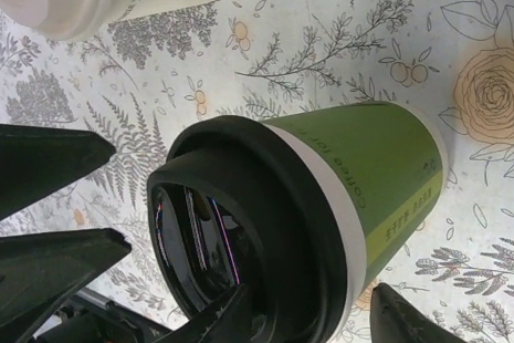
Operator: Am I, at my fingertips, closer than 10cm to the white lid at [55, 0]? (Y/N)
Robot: N.
